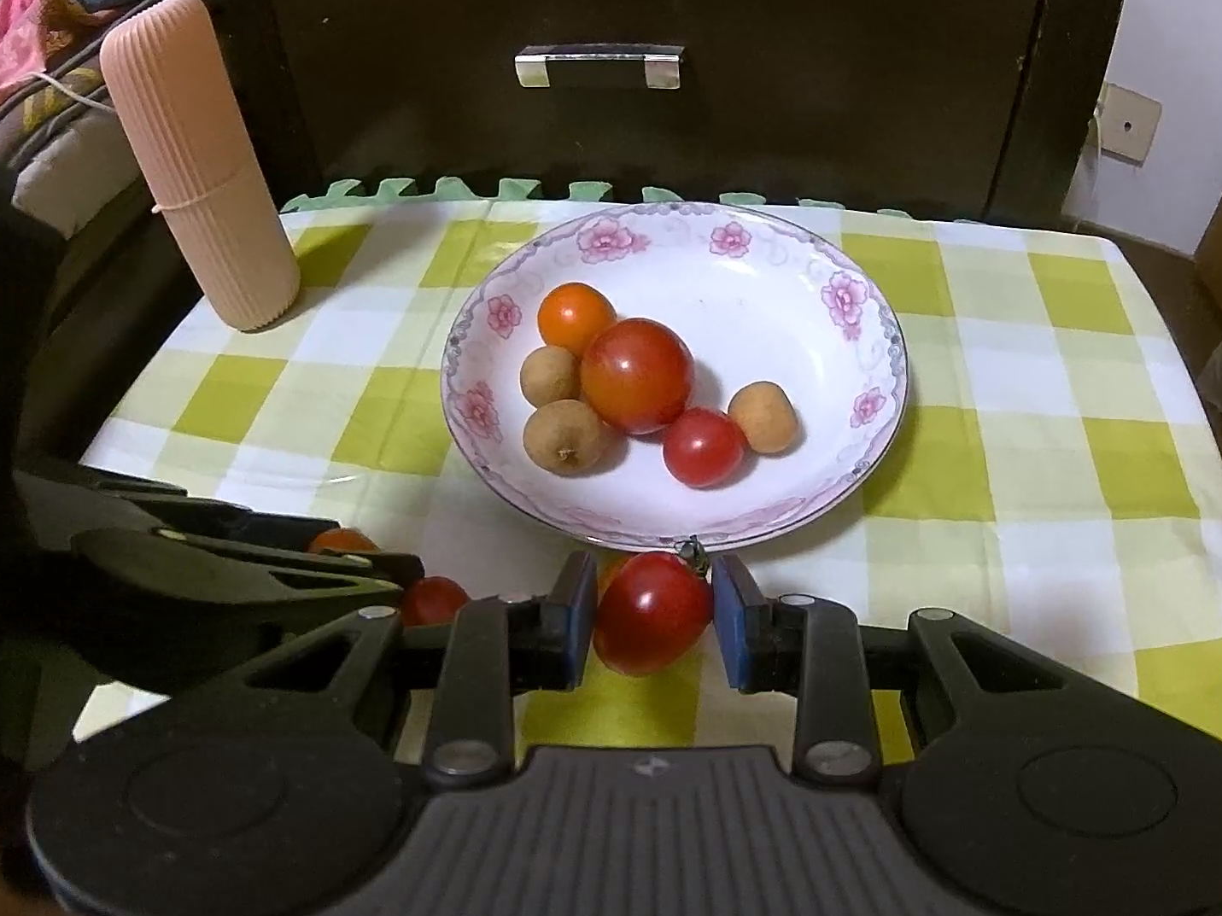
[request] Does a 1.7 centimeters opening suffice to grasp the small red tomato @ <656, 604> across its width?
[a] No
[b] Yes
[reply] [a]
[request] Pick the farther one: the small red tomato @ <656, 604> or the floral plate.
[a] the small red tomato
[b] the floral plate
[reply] [b]
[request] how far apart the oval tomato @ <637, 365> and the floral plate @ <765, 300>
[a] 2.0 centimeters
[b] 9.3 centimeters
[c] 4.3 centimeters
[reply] [b]
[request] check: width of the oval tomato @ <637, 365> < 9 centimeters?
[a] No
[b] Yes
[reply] [b]
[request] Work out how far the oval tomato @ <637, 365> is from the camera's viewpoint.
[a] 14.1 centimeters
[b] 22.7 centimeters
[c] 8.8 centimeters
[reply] [b]
